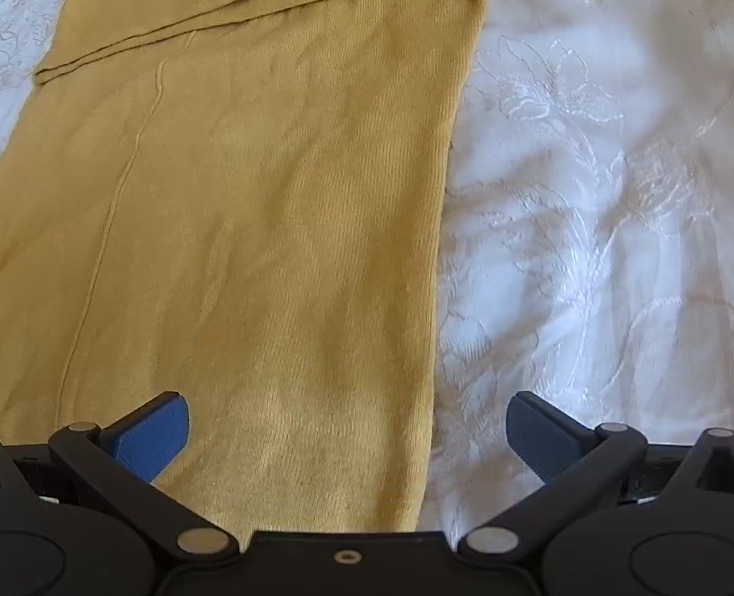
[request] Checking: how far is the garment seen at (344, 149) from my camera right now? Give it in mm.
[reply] roughly 217 mm
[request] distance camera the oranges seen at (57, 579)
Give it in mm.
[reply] not in view
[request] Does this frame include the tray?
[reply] no
